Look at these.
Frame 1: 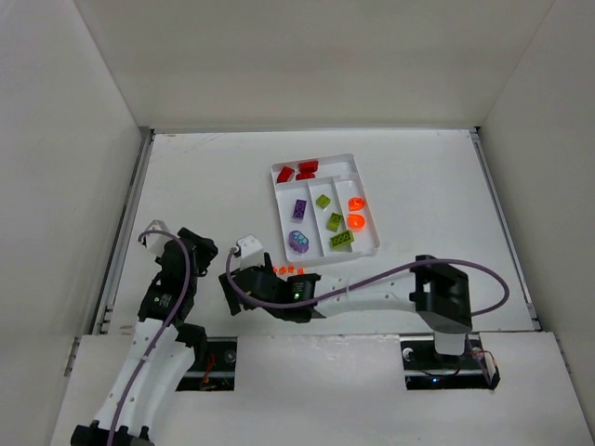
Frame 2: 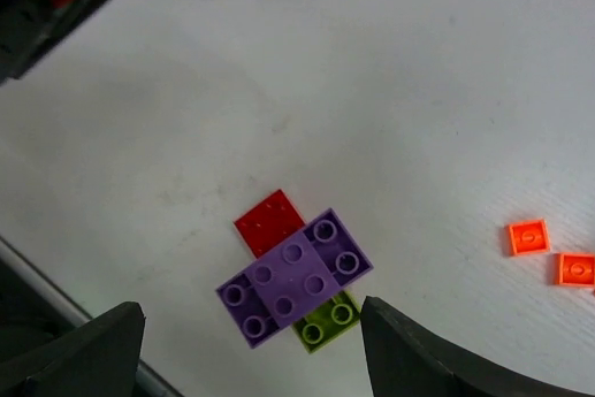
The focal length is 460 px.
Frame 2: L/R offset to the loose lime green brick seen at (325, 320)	0.032 m to the right
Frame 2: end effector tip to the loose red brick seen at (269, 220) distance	0.094 m
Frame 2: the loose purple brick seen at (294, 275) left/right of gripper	right
